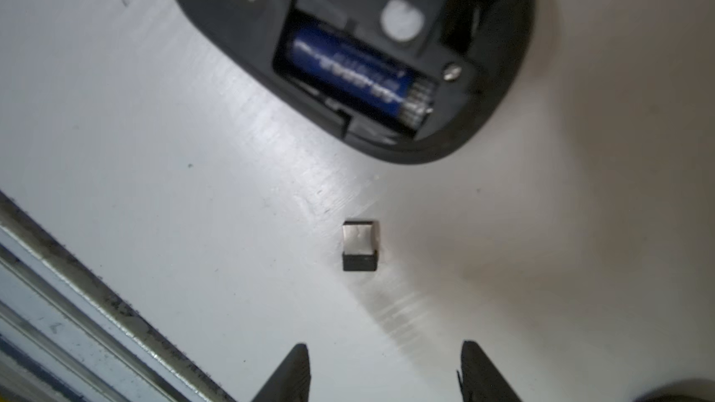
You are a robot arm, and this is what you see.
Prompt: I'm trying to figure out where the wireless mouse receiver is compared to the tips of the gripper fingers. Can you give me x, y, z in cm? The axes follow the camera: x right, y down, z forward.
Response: -0.6, -3.6, 1.8

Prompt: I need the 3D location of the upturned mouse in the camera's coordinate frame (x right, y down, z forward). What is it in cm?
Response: -4.4, -4.7, 7.7

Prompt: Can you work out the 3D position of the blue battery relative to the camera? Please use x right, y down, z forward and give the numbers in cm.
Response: -0.6, -3.4, 7.9

